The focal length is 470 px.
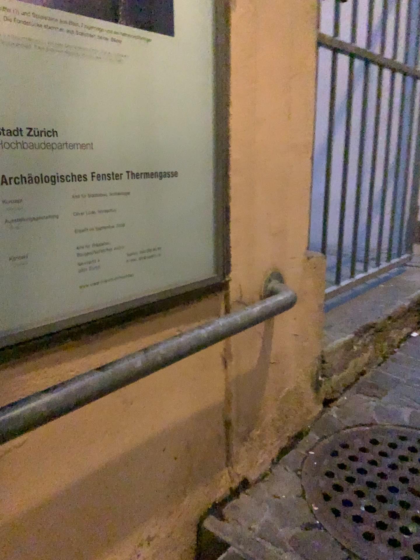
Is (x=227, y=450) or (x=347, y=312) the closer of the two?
(x=227, y=450)

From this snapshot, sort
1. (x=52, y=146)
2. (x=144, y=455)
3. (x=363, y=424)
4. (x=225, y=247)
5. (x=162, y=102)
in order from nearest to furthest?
1. (x=52, y=146)
2. (x=162, y=102)
3. (x=144, y=455)
4. (x=225, y=247)
5. (x=363, y=424)

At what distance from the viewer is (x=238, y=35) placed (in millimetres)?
901

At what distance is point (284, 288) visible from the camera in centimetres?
110

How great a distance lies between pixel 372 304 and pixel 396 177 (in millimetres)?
744

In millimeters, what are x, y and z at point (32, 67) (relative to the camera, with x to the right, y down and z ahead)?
(-230, -269, 608)

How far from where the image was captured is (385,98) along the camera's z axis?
227cm

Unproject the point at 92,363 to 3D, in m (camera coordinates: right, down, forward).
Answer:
(-0.19, 0.14, 0.75)

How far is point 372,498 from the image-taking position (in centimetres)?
112

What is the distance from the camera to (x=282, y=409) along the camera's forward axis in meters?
1.25

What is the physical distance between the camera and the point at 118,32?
679 millimetres

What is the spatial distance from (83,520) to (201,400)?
319mm

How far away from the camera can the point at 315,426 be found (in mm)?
1374

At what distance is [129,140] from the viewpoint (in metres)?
0.73

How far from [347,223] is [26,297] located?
7.21 ft

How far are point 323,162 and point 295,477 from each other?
1.92 m

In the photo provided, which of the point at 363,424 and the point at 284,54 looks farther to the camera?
the point at 363,424

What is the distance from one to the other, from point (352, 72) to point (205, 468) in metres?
2.15

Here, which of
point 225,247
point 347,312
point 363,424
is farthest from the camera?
point 347,312

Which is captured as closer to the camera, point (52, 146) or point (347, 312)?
point (52, 146)

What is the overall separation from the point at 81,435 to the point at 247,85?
726 mm

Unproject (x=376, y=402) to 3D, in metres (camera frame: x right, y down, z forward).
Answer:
(0.53, 0.41, 1.49)

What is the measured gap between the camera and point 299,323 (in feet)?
4.15
